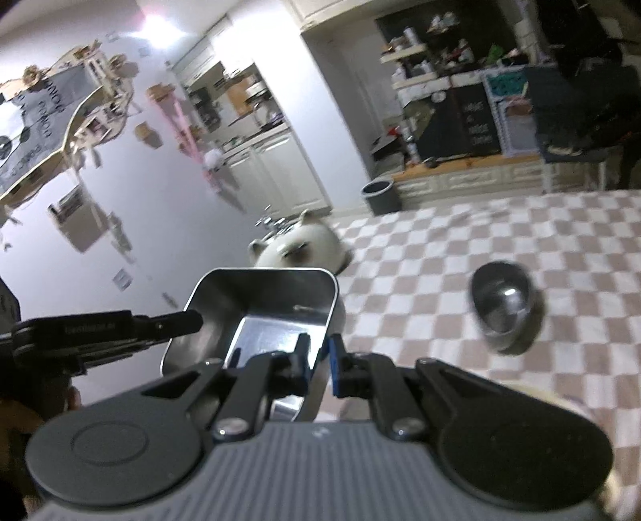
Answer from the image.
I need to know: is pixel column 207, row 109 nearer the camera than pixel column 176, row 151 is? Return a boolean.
false

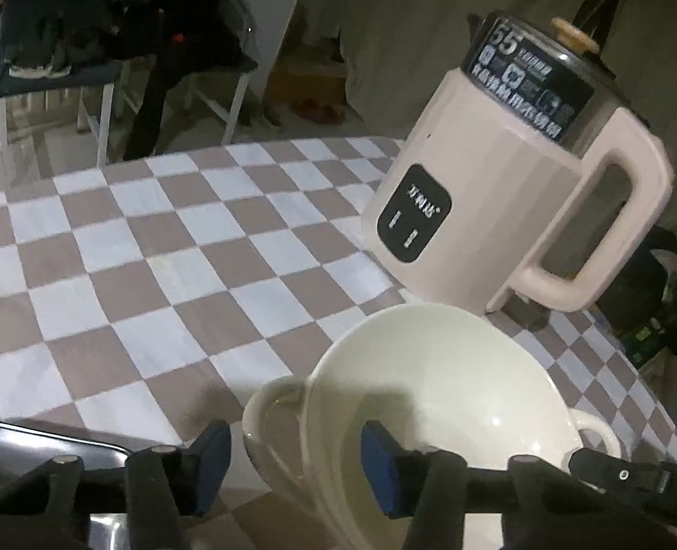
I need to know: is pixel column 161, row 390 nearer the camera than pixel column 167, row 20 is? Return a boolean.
true

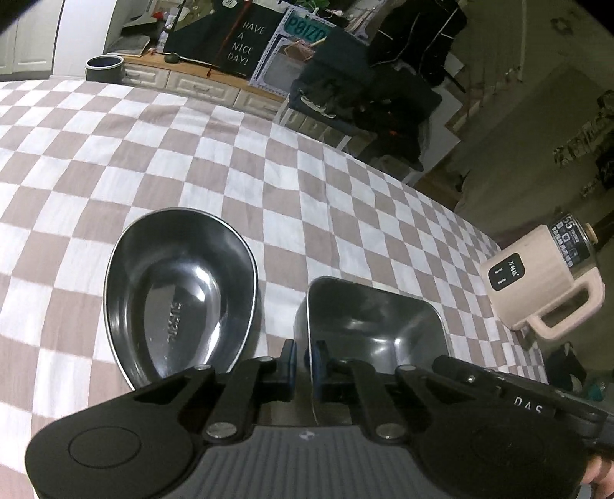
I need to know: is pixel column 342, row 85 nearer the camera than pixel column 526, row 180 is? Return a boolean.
true

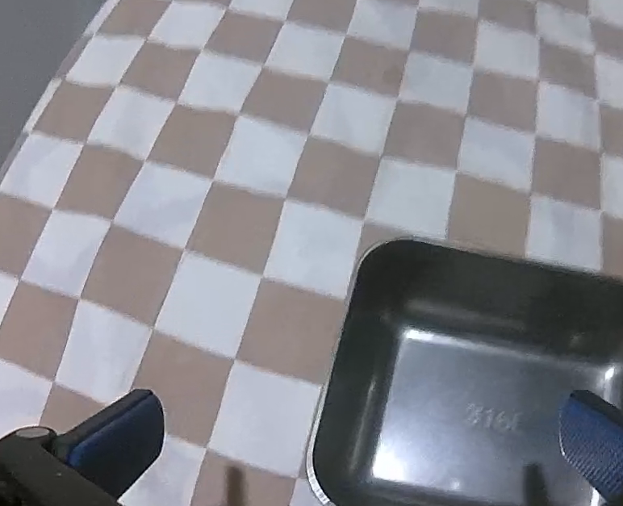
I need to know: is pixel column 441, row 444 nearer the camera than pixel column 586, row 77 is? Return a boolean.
true

